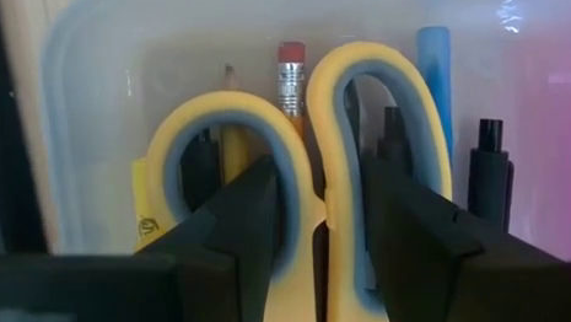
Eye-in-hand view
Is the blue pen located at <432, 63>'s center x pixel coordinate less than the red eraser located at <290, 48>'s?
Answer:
no
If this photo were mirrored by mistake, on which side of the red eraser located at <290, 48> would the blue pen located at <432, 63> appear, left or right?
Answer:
left
